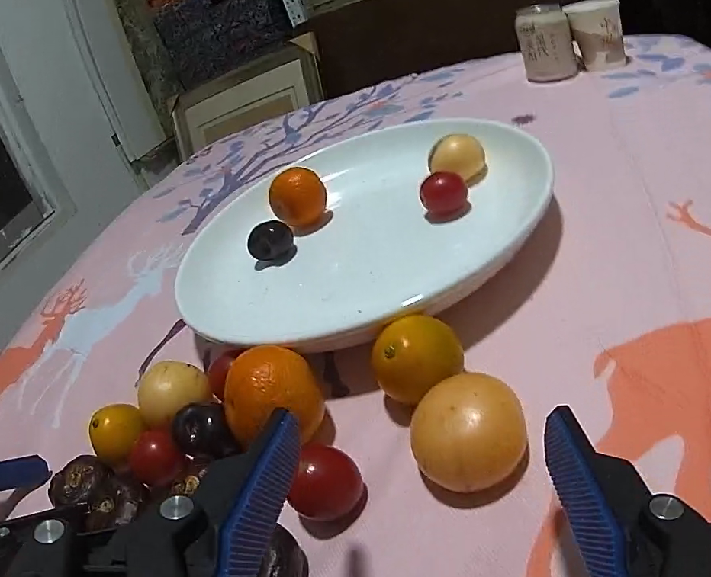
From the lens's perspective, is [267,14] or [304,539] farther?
[267,14]

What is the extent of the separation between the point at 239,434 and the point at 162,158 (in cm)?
176.4

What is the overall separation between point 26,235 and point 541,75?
1532 millimetres

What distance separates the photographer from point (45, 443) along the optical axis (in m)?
0.278

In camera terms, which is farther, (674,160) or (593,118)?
(593,118)

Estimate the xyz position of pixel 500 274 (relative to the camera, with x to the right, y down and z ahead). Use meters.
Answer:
(0.077, -0.007, 0.242)

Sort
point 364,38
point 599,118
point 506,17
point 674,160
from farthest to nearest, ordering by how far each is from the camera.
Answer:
point 364,38, point 506,17, point 599,118, point 674,160

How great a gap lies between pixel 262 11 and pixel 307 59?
31.9 cm

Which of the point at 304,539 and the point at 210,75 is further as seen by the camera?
the point at 210,75

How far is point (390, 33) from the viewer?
4.228 ft

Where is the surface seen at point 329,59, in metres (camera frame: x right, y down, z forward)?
(-0.102, -0.734, 1.390)

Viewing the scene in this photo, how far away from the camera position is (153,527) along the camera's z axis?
0.071m

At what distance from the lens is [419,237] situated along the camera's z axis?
0.954 feet

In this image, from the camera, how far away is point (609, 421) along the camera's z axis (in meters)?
0.150

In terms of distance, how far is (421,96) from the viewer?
1.907ft

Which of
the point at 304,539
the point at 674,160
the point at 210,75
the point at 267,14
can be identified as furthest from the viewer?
the point at 210,75

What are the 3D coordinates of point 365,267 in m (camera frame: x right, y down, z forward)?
(0.006, -0.012, 0.286)

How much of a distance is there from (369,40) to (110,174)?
998 mm

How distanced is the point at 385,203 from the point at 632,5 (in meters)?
1.145

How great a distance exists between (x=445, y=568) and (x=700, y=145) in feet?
1.063

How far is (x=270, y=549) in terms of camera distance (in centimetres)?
14.4

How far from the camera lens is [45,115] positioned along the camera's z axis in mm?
1241

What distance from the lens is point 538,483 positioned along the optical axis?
0.474 feet
